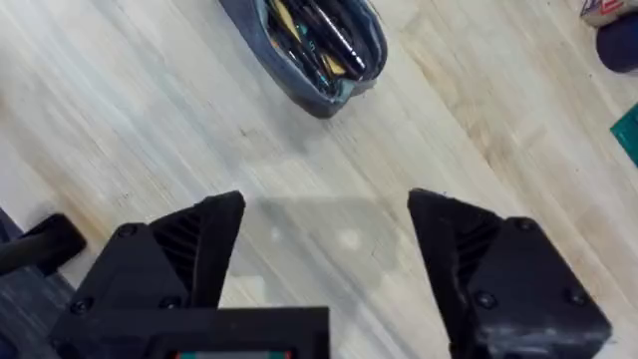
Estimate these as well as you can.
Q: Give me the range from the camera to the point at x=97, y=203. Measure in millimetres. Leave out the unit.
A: 382
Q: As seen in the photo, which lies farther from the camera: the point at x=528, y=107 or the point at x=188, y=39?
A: point at x=528, y=107
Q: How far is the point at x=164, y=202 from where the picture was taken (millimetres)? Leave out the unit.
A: 392
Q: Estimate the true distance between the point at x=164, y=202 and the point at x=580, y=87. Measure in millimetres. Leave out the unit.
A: 528
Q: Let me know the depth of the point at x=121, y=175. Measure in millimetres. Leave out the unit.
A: 385
